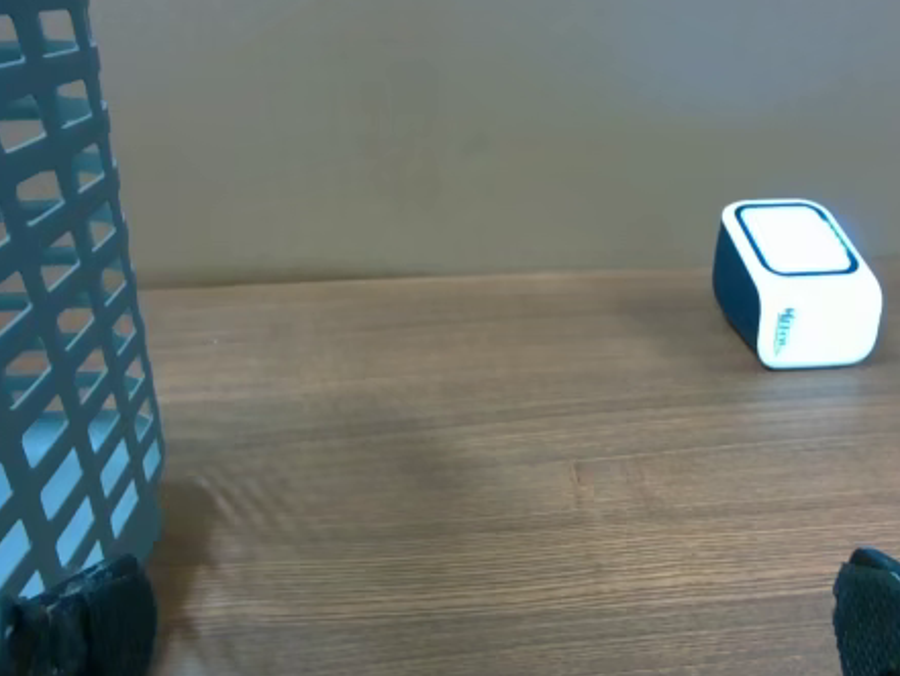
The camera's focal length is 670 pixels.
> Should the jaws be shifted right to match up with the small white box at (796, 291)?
yes
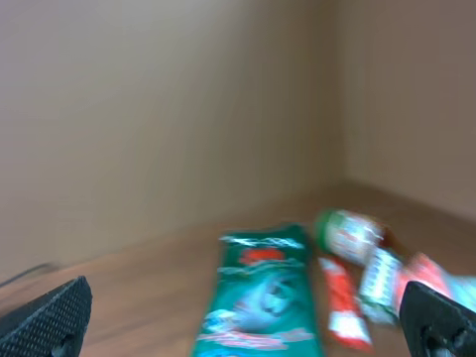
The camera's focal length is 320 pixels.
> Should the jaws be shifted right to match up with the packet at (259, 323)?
yes
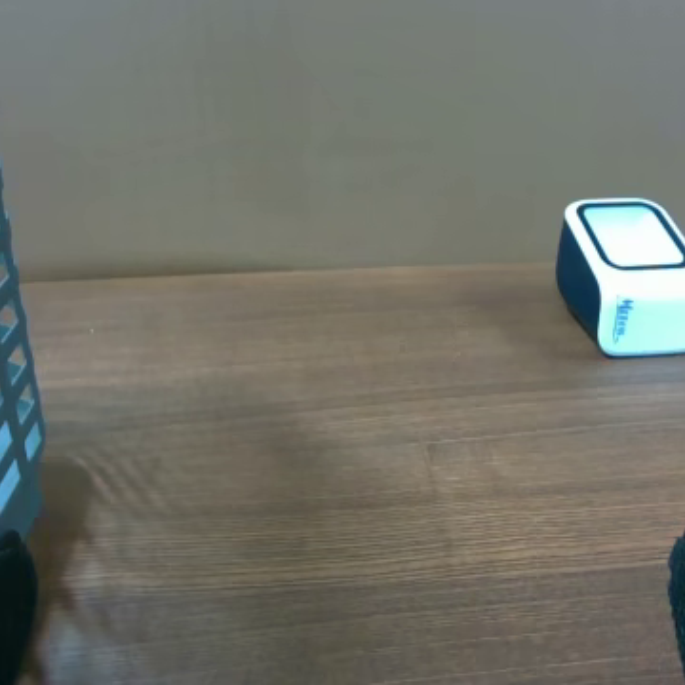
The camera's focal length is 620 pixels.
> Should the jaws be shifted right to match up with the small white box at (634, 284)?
yes
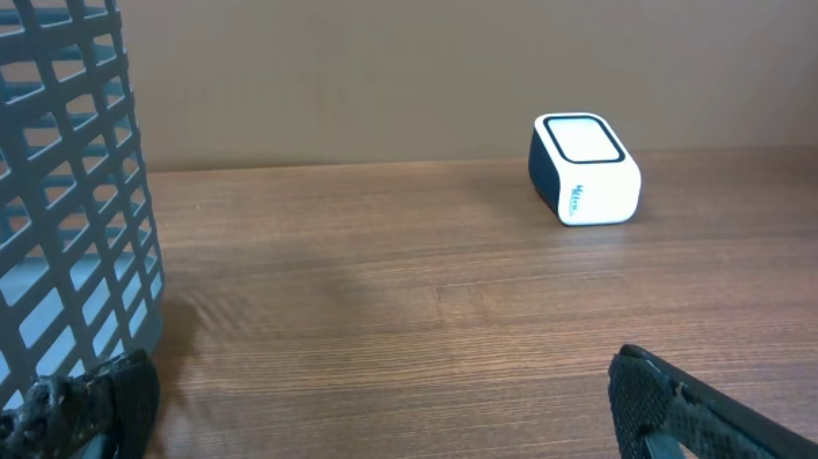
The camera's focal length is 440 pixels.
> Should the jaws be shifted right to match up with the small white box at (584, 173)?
yes
